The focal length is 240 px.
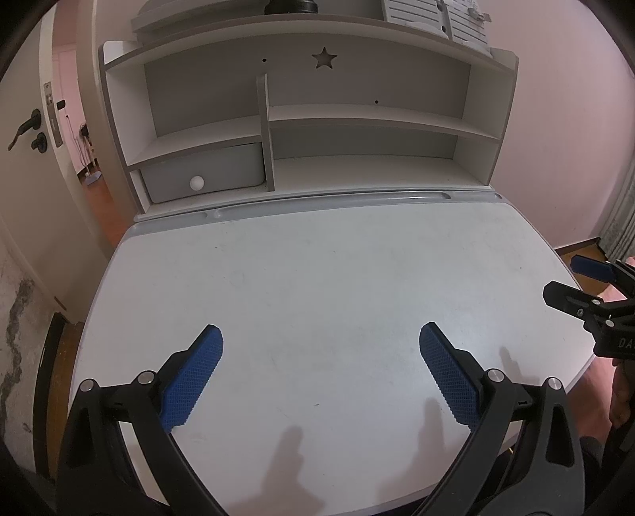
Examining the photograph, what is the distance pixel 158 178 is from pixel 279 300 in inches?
12.53

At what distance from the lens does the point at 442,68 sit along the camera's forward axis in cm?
37.5

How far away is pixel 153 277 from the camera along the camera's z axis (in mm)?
266

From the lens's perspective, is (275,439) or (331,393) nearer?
(275,439)

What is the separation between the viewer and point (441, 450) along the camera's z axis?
5.42 inches

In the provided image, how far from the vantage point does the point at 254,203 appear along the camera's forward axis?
1.235 feet

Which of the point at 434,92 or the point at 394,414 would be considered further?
the point at 434,92

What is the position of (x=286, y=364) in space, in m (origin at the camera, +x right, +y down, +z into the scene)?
(-0.029, 0.094, 0.201)

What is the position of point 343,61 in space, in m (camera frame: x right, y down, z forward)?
(0.048, -0.387, 0.363)

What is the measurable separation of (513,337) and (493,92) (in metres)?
0.50

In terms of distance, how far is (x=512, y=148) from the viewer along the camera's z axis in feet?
1.97

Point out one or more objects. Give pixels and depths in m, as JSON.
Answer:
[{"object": "table", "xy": [317, 278], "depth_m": 0.271}, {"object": "small drawer", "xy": [206, 174], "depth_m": 0.364}]

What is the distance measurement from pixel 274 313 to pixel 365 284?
0.338 ft

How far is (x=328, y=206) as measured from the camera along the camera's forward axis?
0.37 m

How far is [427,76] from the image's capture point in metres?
0.39

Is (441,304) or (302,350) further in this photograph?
(441,304)

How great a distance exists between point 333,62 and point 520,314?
0.53 m

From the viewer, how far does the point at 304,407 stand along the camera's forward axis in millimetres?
174
